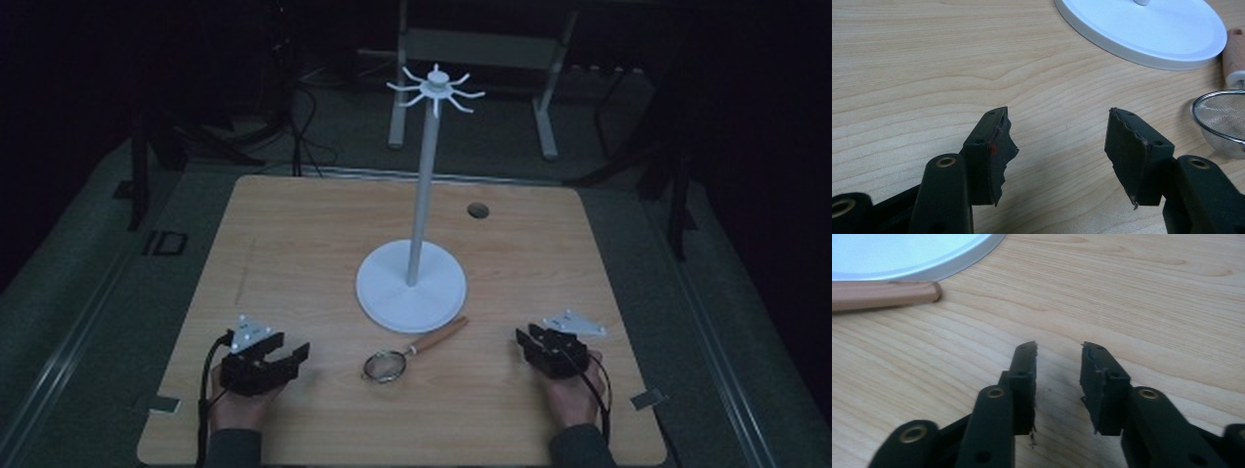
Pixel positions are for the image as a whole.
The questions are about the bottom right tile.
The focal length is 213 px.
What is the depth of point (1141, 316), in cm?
14.4
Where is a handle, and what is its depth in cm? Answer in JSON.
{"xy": [884, 294], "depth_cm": 13.9}
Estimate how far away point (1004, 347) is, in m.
0.13
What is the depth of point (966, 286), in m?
0.16
